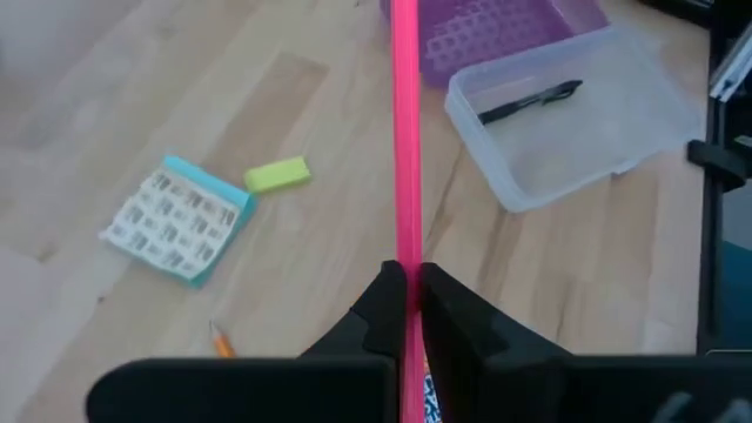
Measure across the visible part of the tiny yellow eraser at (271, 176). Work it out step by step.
True span ≈ 5.0 cm
Edges: (245, 184), (308, 166)
Span in pixels = √((308 − 245)² + (184 − 166)²) = 66 px
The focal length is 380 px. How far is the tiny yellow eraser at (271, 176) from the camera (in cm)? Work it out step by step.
Depth = focal length × true span / span in pixels = 380 × 5.0 / 66 = 28.8 cm
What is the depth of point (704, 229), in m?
0.34
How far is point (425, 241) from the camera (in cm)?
30.0
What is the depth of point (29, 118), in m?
0.29
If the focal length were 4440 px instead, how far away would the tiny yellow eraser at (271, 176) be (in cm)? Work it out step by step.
Depth = focal length × true span / span in pixels = 4440 × 5.0 / 66 = 336.4 cm
